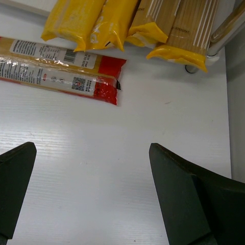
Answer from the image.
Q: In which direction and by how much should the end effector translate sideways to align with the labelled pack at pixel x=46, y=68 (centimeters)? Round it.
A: 9 cm to the left.
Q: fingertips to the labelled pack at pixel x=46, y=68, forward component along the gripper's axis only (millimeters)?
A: Roughly 230 mm.
